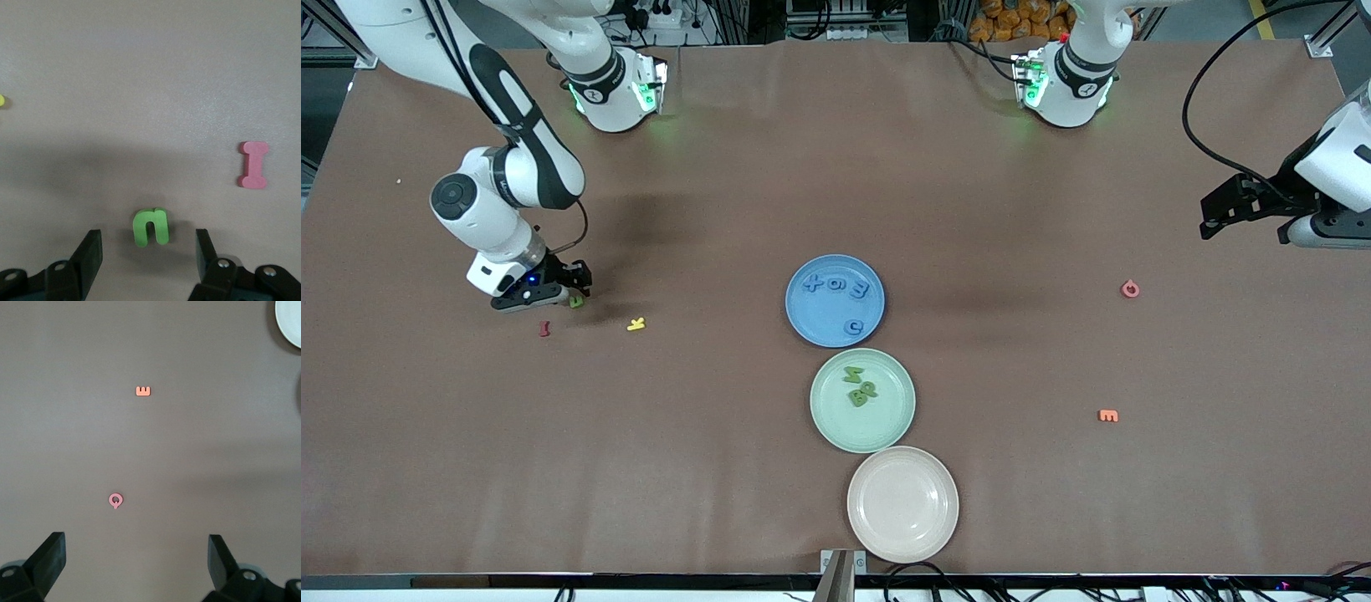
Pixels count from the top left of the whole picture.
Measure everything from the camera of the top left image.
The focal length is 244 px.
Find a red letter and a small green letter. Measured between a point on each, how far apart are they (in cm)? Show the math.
Red letter: at (253, 164), depth ≈ 16.0 cm
Small green letter: at (162, 227), depth ≈ 16.2 cm
Gap across the image ≈ 7.4 cm
Depth gap = 16.2 − 16.0 = 0.2 cm
Straight-line distance = √(gap across the image² + depth gap²) = √(7.4² + 0.2²) = 7.4 cm
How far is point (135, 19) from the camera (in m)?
0.163
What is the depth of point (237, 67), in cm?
16.5
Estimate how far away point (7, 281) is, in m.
0.100
